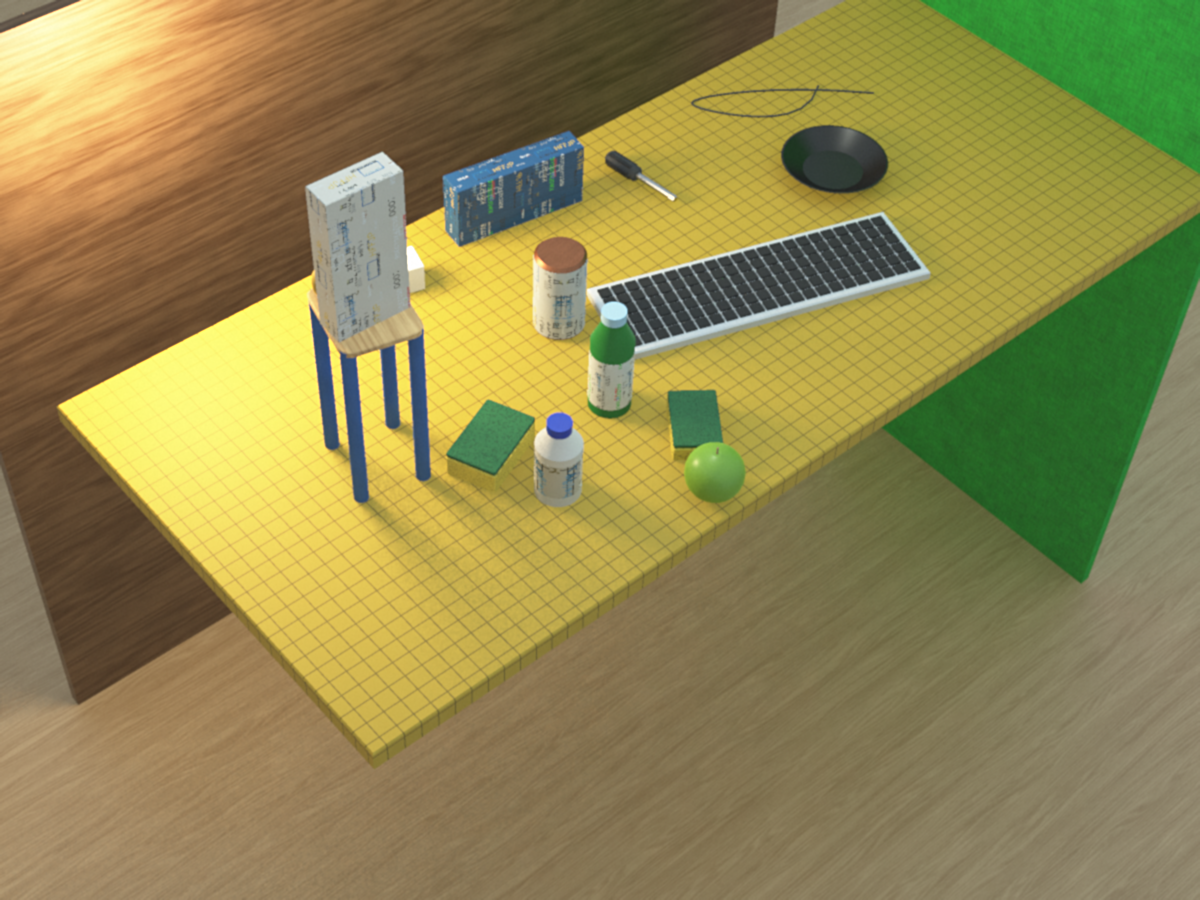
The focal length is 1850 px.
<question>the plate at pixel x=834, y=159 further than 1.6 metres from cam</question>
<answer>Yep</answer>
<question>Camera distance of the bottle at pixel x=611, y=364? No need to be exact. Use a full sentence.</question>
<answer>The distance between the lens and the bottle at pixel x=611, y=364 is 2.2 metres.</answer>
<question>The spot at pixel x=478, y=187 to the can at pixel x=559, y=288, how far? No need to be exact. Use a full sentence.</question>
<answer>Between the spot at pixel x=478, y=187 and the can at pixel x=559, y=288, the distance is 0.2 metres.</answer>
<question>depth of the can at pixel x=559, y=288
No need to be exact. Use a full sentence.</question>
<answer>The camera sees the can at pixel x=559, y=288 at a depth of 2.3 metres.</answer>
<question>What's the camera's distance to the spot at pixel x=566, y=291? No need to be exact. Use a full sentence.</question>
<answer>Judging by eye, the spot at pixel x=566, y=291 is 2.3 metres from the camera.</answer>
<question>what is distance of the spot at pixel x=21, y=72 to the camera
No need to be exact. Use a full sentence.</question>
<answer>Relative to the camera, the spot at pixel x=21, y=72 sits at a depth of 2.2 metres.</answer>
<question>What's the straight distance from the plate at pixel x=834, y=159 over to the bottle at pixel x=611, y=364? No need to be exact. Use a full sentence.</question>
<answer>Taking depth into account, the plate at pixel x=834, y=159 and the bottle at pixel x=611, y=364 are 0.6 metres apart.</answer>
